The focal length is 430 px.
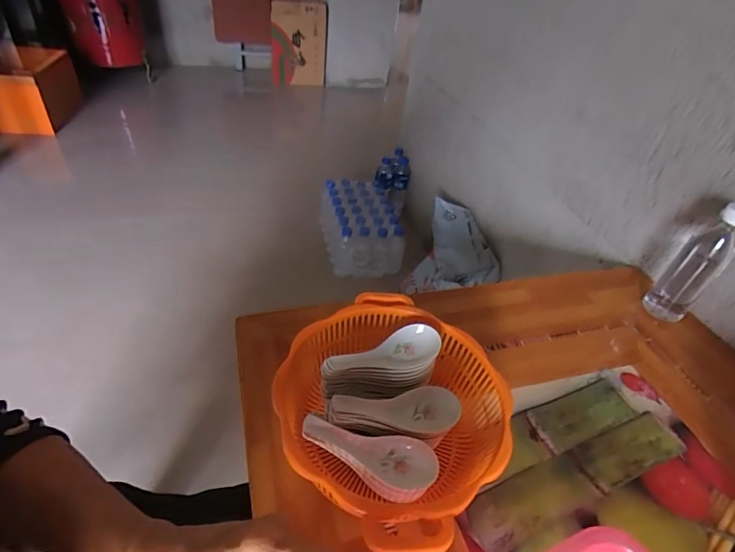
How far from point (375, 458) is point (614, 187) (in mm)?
668

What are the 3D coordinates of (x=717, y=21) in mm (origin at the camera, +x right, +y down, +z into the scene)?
(487, -353, 598)

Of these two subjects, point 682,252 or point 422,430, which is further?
point 682,252

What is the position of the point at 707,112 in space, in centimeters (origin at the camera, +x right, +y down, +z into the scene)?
(48.6, -23.3, 61.4)

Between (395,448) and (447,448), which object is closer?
(395,448)

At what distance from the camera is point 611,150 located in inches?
30.93

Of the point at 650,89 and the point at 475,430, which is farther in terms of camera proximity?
the point at 650,89

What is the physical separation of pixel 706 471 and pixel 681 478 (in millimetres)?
36

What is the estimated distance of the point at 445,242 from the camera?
1.16 metres

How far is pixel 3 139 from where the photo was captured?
70.65 inches

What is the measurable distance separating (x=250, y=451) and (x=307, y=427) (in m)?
0.10

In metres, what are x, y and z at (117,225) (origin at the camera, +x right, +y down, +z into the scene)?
(-0.923, -0.188, 1.565)

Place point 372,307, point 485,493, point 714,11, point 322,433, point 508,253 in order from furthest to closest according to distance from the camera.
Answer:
point 508,253 > point 714,11 > point 372,307 > point 485,493 > point 322,433

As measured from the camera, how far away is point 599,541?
12.72 inches

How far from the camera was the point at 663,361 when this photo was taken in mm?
582

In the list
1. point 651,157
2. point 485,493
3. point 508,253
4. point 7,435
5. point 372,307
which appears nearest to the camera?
point 7,435

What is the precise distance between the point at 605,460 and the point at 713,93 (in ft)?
1.74

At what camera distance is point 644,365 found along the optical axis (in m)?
0.57

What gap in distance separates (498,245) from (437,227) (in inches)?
6.73

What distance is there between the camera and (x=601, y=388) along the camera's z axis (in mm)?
536

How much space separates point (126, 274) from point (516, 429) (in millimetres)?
1592

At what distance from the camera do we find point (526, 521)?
0.40m

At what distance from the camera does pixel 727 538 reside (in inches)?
16.16
